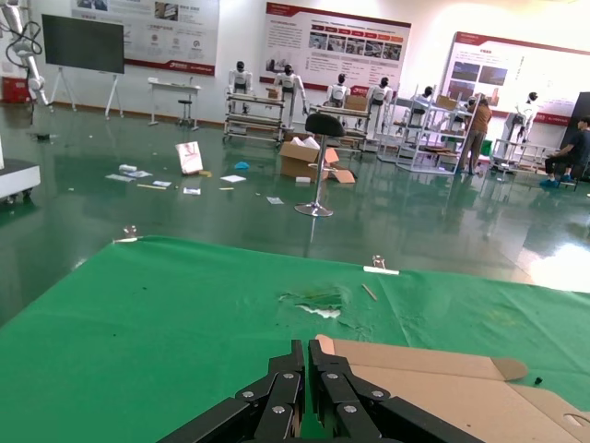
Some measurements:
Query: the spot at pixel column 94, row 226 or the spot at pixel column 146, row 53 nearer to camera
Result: Going with the spot at pixel column 94, row 226.
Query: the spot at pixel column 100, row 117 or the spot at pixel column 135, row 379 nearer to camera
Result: Going with the spot at pixel column 135, row 379.
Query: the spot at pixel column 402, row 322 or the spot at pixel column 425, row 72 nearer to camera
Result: Going with the spot at pixel column 402, row 322.
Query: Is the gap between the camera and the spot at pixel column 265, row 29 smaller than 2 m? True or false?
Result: false
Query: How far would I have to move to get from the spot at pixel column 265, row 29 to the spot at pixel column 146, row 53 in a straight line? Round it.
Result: Looks like 1.8 m.
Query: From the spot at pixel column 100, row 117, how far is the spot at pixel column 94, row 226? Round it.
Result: Estimated: 3.8 m.
